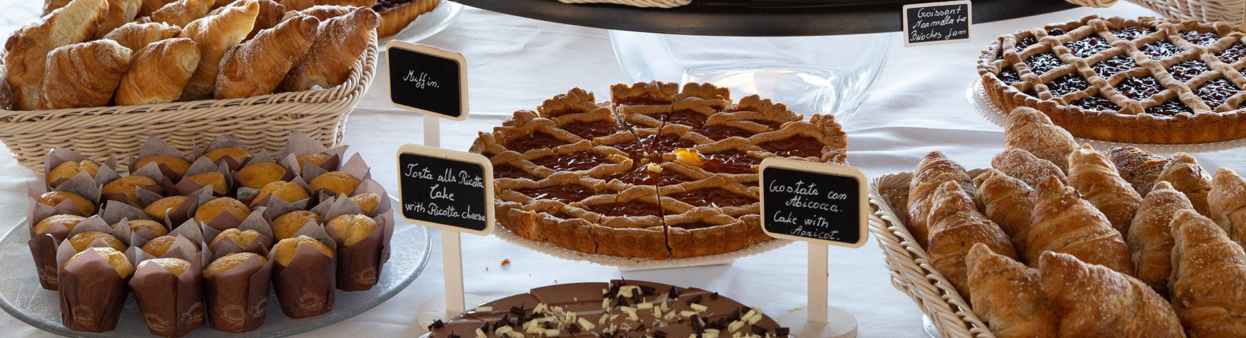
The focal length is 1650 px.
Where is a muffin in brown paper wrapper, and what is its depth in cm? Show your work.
Position in the image: (307, 278)
Endpoints: (299, 317), (315, 227)
Size in the image = √((315 − 299)² + (317 − 227)²) = 91 px
Actual size ≈ 7.0 cm
Depth = focal length × actual size ÷ size in the image = 1650 × 7.0 ÷ 91 = 126.9 cm
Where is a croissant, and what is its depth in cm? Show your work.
Position in the image: (961, 233)
Endpoints: (950, 182), (968, 296)
Size in the image = √((968 − 950)² + (296 − 182)²) = 115 px
Actual size ≈ 7.8 cm
Depth = focal length × actual size ÷ size in the image = 1650 × 7.8 ÷ 115 = 111.9 cm
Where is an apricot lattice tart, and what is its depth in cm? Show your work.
Position in the image: (647, 169)
Endpoints: (498, 180), (845, 153)
Size in the image = √((845 − 498)² + (180 − 153)²) = 348 px
Actual size ≈ 29.8 cm
Depth = focal length × actual size ÷ size in the image = 1650 × 29.8 ÷ 348 = 141.3 cm
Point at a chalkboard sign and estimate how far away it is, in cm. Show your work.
Position in the image: (814, 202)
Endpoints: (762, 187), (866, 216)
Size in the image = √((866 − 762)² + (216 − 187)²) = 108 px
Actual size ≈ 7.7 cm
Depth = focal length × actual size ÷ size in the image = 1650 × 7.7 ÷ 108 = 117.6 cm
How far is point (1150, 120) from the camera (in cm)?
146.8
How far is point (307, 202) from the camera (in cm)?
135.7
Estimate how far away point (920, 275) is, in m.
1.129
